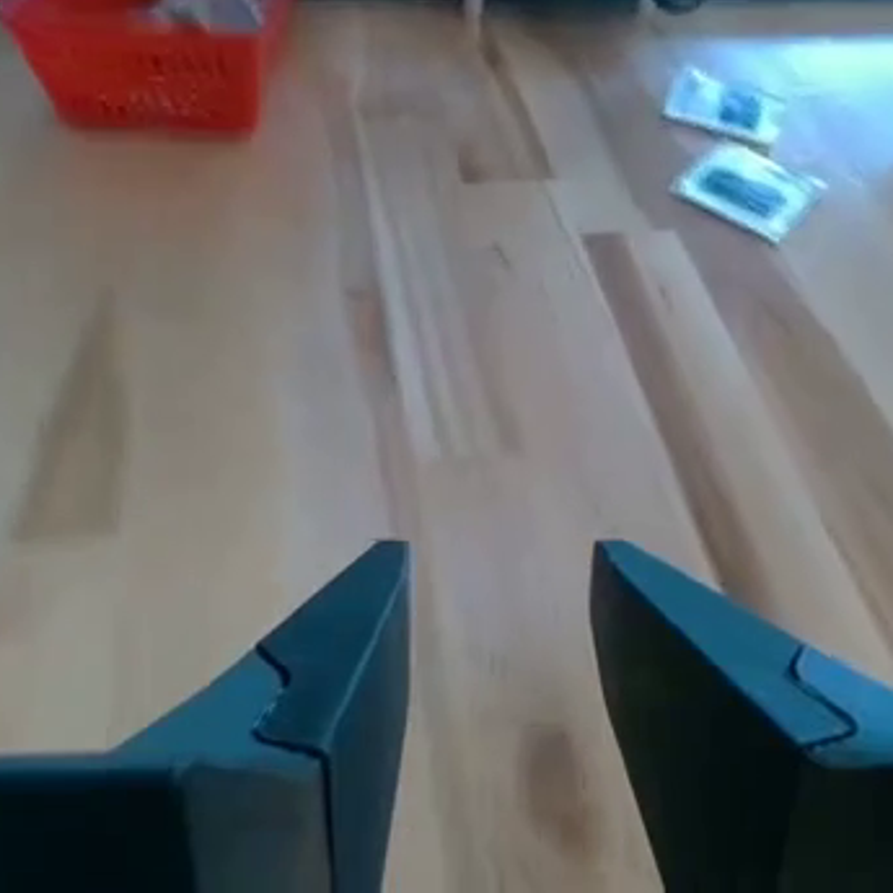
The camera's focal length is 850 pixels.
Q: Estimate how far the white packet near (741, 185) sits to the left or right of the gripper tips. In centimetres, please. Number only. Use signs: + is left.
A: -13.5
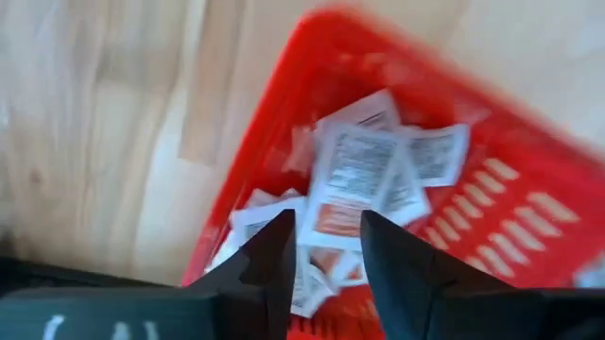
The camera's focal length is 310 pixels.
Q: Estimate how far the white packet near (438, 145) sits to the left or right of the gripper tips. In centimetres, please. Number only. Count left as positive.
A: -4.2
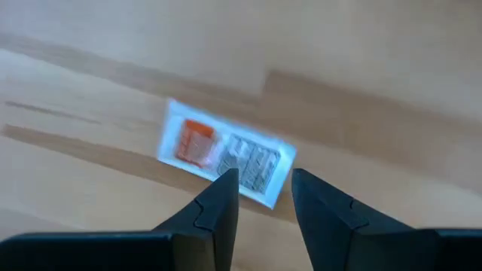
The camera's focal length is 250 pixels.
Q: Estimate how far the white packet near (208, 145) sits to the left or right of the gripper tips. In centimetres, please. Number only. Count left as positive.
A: 2.8
